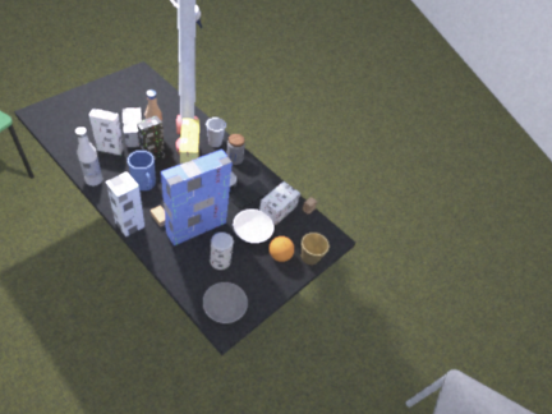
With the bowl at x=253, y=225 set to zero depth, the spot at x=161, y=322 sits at two feet.
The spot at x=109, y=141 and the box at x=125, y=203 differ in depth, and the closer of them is the box at x=125, y=203.
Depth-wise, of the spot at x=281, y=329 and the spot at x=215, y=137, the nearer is the spot at x=215, y=137.
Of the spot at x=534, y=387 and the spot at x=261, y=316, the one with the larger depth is the spot at x=534, y=387.
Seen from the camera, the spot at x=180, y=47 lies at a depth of five feet.
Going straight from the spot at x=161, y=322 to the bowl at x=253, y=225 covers three feet.
